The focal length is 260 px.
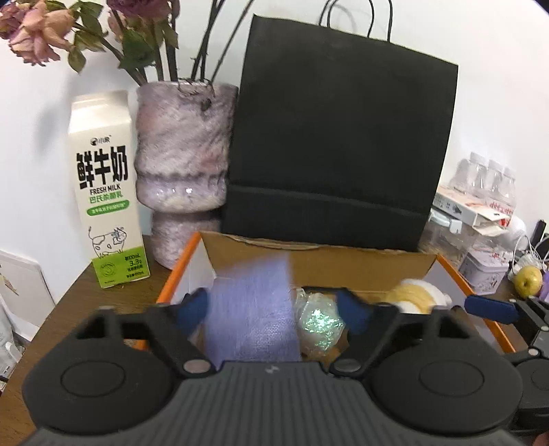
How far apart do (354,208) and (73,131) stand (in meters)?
0.321

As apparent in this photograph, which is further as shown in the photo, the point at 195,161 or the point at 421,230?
the point at 421,230

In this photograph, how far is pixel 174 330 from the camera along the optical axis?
7.6cm

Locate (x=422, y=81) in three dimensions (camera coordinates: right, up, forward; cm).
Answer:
(16.7, 16.6, 21.6)

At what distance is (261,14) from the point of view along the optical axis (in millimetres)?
271

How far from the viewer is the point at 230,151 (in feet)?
0.880

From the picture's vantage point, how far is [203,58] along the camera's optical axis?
205mm

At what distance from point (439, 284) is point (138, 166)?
1.323 feet

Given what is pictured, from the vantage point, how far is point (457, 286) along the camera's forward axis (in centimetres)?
25.2

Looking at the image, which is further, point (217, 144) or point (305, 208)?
point (305, 208)

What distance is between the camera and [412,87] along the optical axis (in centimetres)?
22.3

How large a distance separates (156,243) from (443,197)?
1.329 feet

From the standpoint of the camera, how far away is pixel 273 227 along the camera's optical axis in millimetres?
299

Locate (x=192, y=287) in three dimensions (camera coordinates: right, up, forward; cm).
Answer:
(-8.1, -5.8, 24.2)

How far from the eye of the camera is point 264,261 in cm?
30.8

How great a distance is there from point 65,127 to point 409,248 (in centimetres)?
60.6

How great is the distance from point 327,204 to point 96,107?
285 millimetres

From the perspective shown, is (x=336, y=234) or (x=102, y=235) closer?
(x=102, y=235)

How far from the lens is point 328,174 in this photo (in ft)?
0.905

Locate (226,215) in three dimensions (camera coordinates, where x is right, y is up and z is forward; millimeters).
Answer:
(-54, 15, 293)

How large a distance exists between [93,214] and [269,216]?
20.2 centimetres
